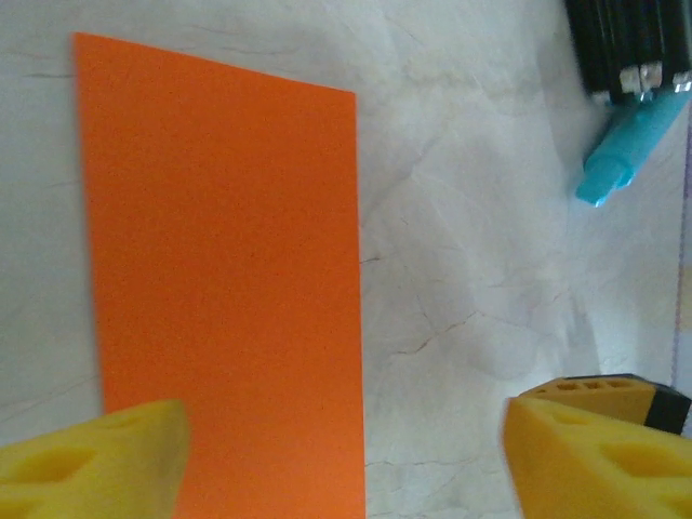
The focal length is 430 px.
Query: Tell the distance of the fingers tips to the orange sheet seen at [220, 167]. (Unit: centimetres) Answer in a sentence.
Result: Distance from the claw tips to the orange sheet seen at [220, 167] is estimated at 8.9 cm.
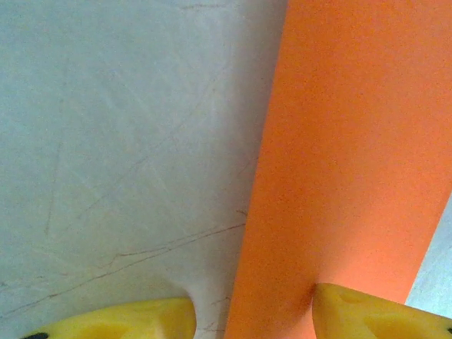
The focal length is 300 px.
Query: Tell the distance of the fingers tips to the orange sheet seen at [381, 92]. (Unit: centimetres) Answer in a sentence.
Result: Distance from the claw tips to the orange sheet seen at [381, 92] is estimated at 7.0 cm.
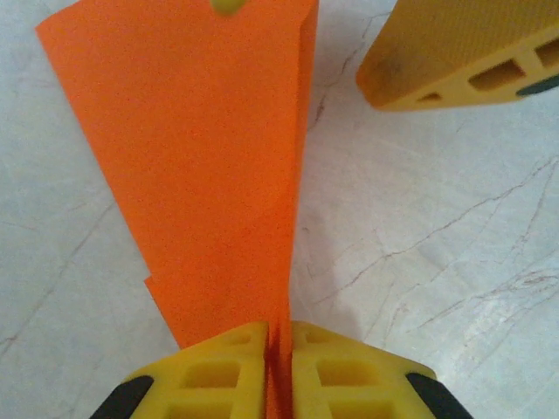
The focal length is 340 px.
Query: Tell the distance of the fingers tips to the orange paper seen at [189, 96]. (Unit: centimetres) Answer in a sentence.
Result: Distance from the claw tips to the orange paper seen at [189, 96] is estimated at 8.7 cm.
